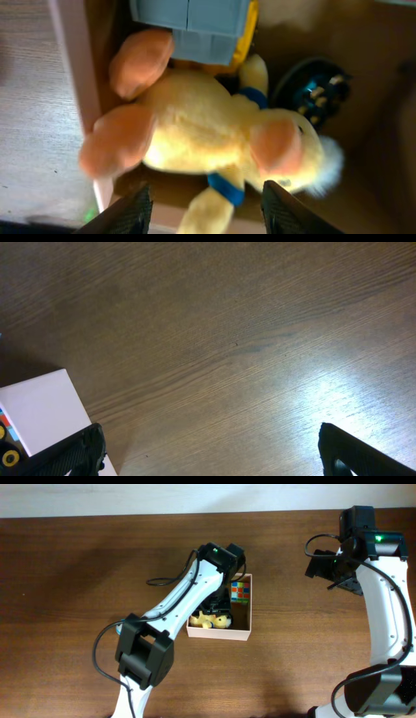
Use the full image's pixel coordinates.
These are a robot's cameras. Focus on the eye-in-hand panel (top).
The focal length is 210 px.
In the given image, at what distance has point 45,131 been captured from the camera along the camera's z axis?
0.234m

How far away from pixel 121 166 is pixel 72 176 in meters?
0.247

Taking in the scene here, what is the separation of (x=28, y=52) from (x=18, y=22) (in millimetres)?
25

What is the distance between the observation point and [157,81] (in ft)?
0.347

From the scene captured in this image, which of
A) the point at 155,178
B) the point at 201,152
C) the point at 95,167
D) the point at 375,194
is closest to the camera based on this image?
the point at 95,167

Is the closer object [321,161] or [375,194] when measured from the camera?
[321,161]

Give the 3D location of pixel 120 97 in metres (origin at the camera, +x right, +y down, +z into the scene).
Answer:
(-0.043, -0.010, 0.102)

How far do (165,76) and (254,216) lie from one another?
0.095 metres

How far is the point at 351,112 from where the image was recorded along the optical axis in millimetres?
174

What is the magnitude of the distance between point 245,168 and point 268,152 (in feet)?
0.064

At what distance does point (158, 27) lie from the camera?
0.092 m

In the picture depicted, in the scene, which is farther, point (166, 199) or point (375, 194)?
point (375, 194)

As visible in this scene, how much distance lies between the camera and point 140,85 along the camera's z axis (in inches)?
3.73

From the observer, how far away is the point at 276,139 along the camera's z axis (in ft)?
0.329

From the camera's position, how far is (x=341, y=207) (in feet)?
0.465

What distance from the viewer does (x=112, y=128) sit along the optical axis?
0.268 feet

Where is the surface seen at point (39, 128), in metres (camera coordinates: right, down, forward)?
(-0.189, 0.013, 0.233)
